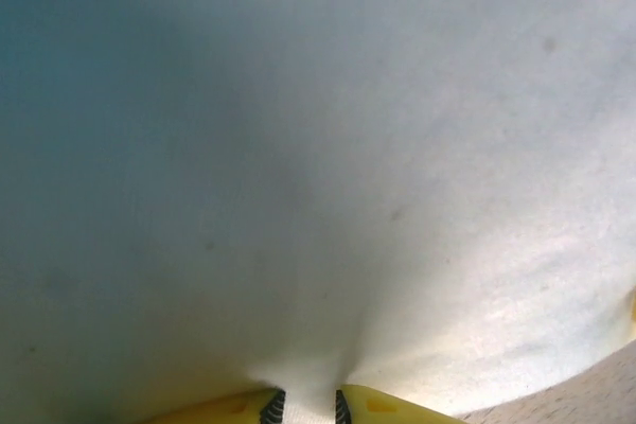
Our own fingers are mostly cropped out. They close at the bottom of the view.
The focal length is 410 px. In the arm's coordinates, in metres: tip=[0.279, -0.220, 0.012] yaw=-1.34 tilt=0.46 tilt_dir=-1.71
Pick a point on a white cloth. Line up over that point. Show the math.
White cloth: at (304, 196)
Where the gripper would land: (296, 394)
Gap right in the picture ≈ 0.001 m
Gap up in the picture ≈ 0.050 m
Picture right, in the arm's axes = (cos(yaw), sin(yaw)) = (cos(-1.34), sin(-1.34)) = (0.229, -0.973)
Picture up, in the arm's axes = (-sin(yaw), cos(yaw)) = (0.973, 0.229)
Move = gap right · picture right + gap up · picture up = 0.001 · (0.229, -0.973) + 0.050 · (0.973, 0.229) = (0.049, 0.010) m
Target = tip + move = (0.279, -0.220) + (0.049, 0.010) = (0.328, -0.210) m
Length of the move = √(0.049² + 0.010²) = 0.050 m
Lined up before moving (within 0.02 m)? 0.050 ≥ 0.02, so no
